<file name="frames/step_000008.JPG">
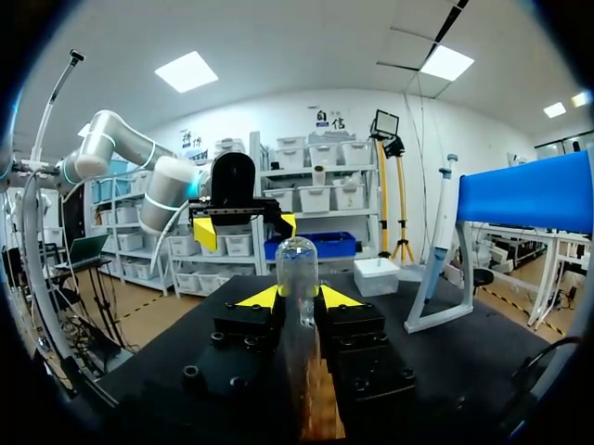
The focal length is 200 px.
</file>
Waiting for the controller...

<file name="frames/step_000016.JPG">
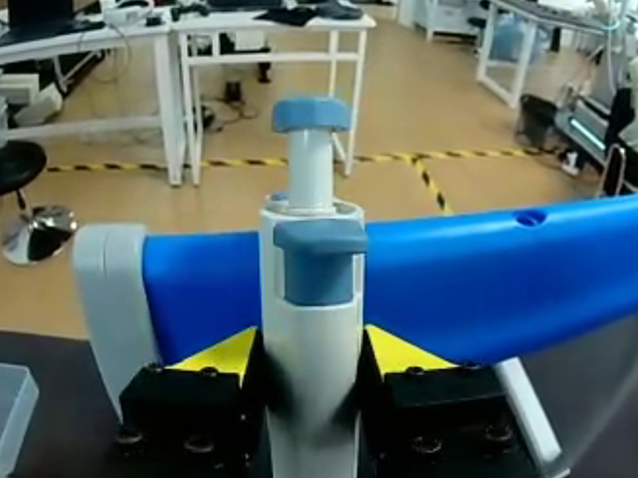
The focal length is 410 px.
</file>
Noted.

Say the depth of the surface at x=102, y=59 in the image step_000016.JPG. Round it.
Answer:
Roughly 3.1 m
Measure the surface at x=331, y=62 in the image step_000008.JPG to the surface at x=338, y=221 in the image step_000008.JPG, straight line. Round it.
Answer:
Roughly 1.9 m
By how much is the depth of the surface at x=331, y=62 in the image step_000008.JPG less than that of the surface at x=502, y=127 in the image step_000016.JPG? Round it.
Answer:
0.8 m
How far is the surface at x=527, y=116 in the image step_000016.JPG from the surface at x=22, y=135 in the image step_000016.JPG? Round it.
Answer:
Roughly 3.0 m
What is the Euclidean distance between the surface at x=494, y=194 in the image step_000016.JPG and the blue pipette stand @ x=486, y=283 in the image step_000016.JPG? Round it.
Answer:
Roughly 2.0 m
